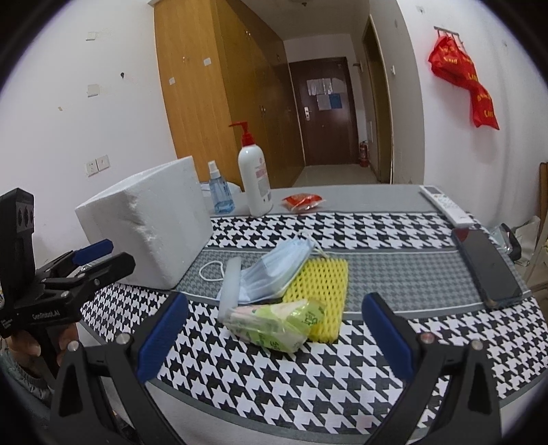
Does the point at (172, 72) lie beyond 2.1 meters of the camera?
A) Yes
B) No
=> B
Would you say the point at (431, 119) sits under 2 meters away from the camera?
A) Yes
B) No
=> A
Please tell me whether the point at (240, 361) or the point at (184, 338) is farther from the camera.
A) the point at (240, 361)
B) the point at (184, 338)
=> B
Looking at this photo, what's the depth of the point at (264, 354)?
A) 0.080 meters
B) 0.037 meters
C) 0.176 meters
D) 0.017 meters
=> C
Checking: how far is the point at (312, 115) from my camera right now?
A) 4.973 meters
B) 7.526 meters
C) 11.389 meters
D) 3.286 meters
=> D
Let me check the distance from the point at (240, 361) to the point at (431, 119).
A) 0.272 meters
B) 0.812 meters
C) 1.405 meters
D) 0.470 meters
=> C
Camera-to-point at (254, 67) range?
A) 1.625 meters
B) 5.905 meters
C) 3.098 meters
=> A
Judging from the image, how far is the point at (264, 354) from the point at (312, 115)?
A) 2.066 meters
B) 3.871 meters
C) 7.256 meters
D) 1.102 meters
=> B
